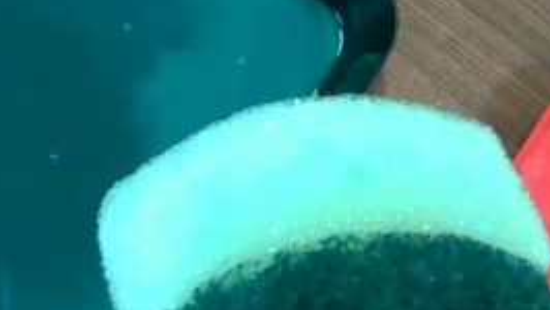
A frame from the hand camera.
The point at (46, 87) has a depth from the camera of 26.2 centimeters.
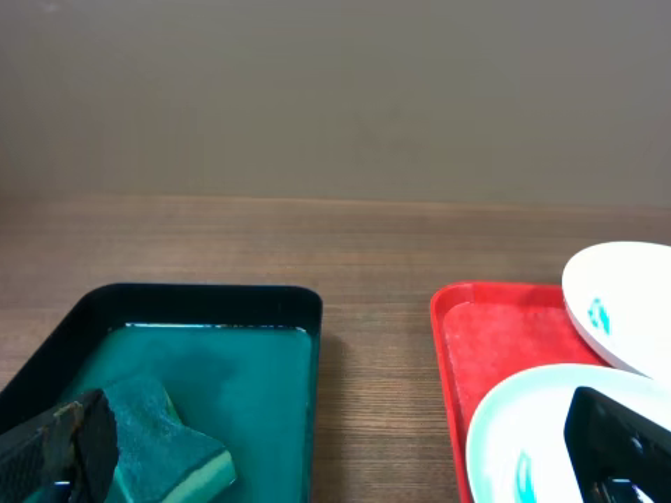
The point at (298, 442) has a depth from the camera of 28.1 centimeters.
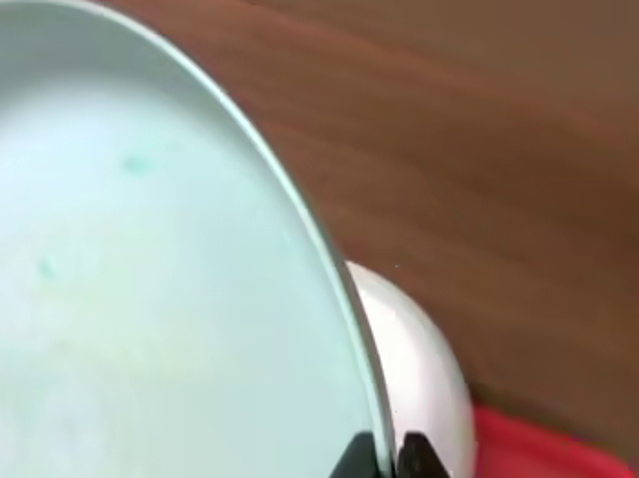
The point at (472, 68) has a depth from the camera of 41.1 centimeters.
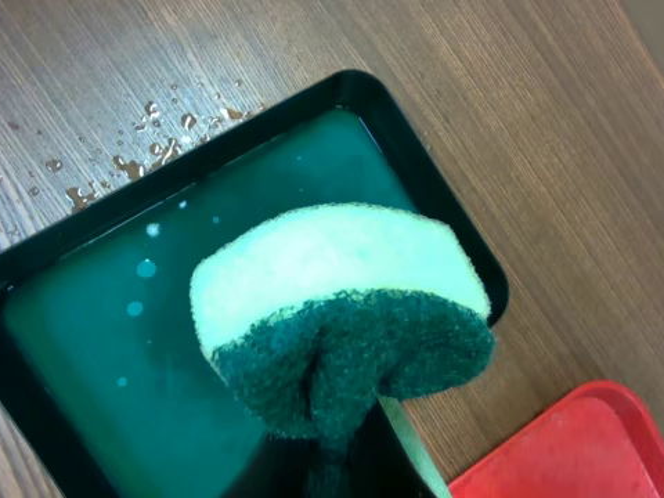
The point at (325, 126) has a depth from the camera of 31.4 centimeters.
